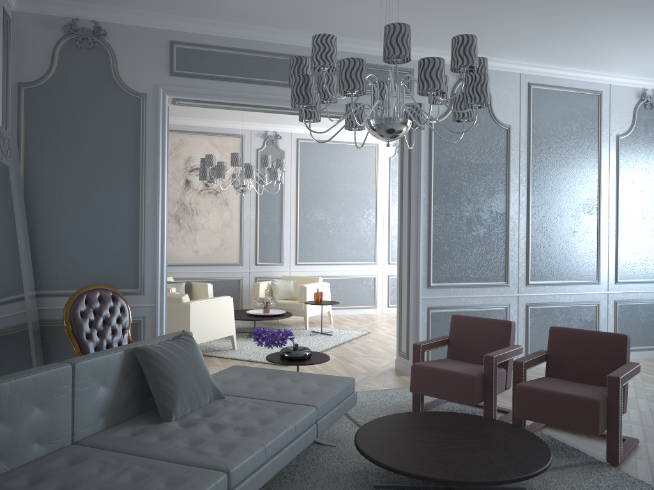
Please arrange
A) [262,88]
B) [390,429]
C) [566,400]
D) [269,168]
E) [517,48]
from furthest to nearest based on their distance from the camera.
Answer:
1. [269,168]
2. [517,48]
3. [262,88]
4. [566,400]
5. [390,429]

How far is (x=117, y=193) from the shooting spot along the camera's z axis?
4001 mm

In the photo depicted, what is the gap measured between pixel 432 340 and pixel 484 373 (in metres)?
0.52

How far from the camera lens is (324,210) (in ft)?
27.4

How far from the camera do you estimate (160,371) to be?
2.48 m

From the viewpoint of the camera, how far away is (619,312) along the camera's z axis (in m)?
5.48

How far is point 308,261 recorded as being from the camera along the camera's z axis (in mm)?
8268

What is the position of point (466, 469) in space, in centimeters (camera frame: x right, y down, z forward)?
(56, 95, 229)

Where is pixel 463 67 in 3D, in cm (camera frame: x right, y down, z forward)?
(60, -74, 249)

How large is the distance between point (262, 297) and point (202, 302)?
2.12 meters

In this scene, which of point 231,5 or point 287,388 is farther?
point 231,5

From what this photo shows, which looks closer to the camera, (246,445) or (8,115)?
(246,445)

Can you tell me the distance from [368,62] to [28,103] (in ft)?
8.32

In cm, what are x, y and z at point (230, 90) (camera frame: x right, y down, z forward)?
(-73, -109, 426)

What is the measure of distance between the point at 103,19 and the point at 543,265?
416cm

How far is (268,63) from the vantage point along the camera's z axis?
435 centimetres

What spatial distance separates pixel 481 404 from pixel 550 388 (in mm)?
902

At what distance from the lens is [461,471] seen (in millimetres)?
2272

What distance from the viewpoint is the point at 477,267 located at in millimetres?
4957

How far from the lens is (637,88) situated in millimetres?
5536

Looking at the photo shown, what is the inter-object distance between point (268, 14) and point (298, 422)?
285 cm

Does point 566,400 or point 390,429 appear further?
point 566,400

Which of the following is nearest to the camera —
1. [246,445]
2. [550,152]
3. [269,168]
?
[246,445]
